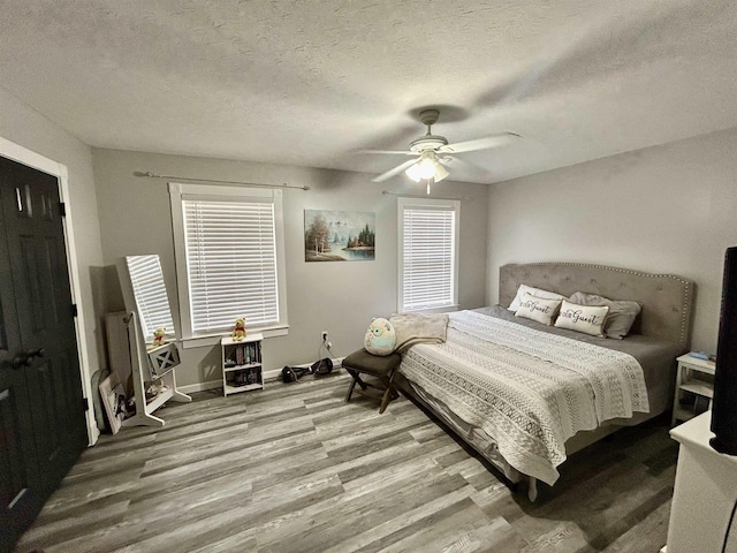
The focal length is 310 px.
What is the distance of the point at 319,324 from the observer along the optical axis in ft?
12.5

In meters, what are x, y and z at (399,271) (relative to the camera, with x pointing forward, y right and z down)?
(4.18, 0.41, -0.07)

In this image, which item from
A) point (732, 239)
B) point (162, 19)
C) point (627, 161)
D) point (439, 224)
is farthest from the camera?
point (439, 224)

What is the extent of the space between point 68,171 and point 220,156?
1167 mm

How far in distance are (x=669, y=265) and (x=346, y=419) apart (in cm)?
331

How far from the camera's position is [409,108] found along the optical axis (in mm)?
2061

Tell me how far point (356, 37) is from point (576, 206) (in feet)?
10.9

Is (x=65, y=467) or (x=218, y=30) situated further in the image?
(x=65, y=467)

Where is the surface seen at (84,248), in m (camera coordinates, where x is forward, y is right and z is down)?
(2.54, -2.35, -0.23)

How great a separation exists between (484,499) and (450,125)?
101 inches

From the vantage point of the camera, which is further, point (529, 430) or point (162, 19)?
point (529, 430)

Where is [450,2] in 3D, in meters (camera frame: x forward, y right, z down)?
(1.16, 0.31, -1.03)

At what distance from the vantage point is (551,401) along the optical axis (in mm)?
1896

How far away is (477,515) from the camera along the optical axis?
1790 millimetres

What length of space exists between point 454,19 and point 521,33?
326 millimetres

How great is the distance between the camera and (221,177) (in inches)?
126

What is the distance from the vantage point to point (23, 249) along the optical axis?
1821mm

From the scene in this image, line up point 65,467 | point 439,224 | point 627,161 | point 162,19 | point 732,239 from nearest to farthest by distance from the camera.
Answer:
point 162,19, point 65,467, point 732,239, point 627,161, point 439,224

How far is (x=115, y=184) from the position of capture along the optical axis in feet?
9.37

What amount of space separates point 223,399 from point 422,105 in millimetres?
3207

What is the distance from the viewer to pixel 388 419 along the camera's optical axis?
108 inches

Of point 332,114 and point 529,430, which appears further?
point 332,114

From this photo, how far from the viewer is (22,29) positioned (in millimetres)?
1259
